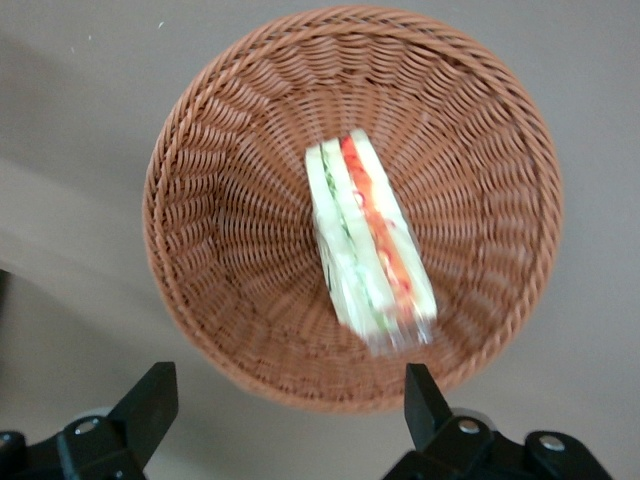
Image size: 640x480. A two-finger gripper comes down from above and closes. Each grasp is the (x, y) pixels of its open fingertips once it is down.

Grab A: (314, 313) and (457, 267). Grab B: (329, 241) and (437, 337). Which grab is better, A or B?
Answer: A

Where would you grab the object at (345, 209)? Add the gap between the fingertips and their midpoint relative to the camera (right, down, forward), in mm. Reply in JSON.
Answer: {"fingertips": [[315, 277], [435, 239]], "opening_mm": 74, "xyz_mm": [31, 8, 230]}

